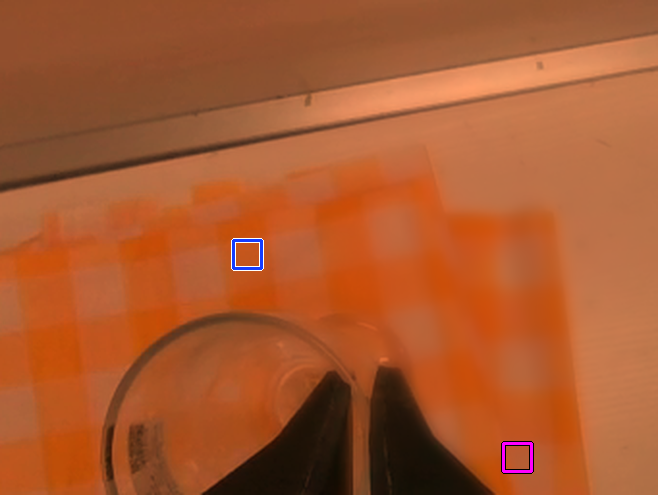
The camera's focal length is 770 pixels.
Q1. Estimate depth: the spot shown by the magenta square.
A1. 36.0 cm

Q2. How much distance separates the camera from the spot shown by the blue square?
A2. 39.4 cm

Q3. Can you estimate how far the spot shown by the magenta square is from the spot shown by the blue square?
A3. 16.8 cm

